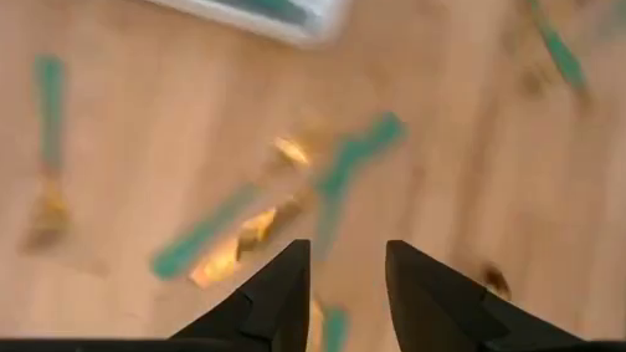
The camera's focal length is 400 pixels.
Forward distance along the approach axis, fingertips to the green handle at x=49, y=62? 26.8 centimeters
To aim at the green handle at x=49, y=62, where should the TCP go, across and up or down? 24.4 centimeters left / 4.1 centimeters up
